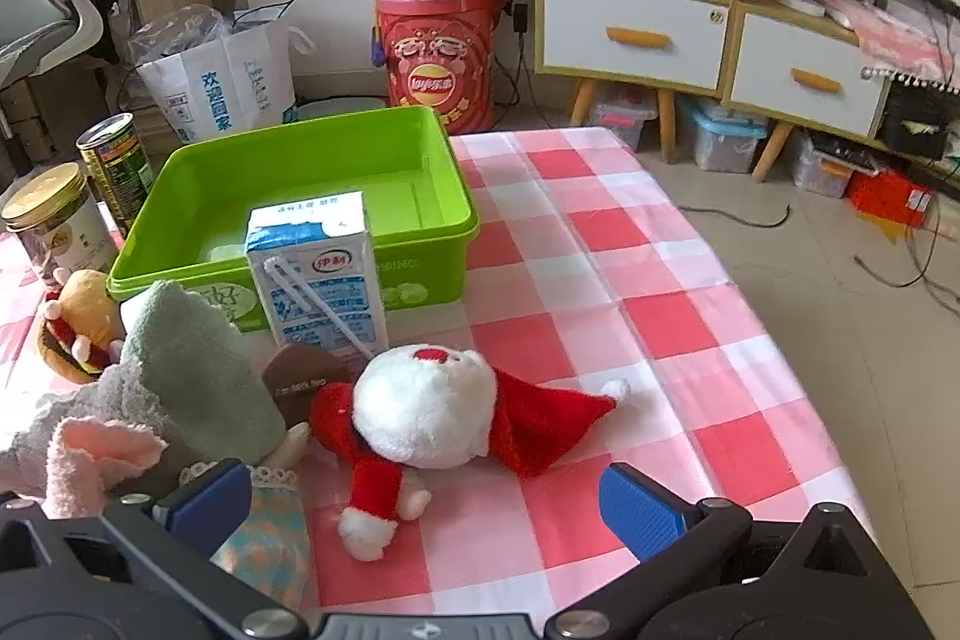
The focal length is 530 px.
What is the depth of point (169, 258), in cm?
40.6
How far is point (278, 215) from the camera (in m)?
0.276
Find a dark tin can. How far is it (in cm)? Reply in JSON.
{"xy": [113, 151], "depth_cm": 36.0}
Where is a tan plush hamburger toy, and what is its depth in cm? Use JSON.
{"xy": [81, 334], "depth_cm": 30.6}
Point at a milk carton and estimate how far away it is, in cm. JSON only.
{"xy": [315, 241], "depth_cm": 25.9}
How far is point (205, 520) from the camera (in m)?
0.099
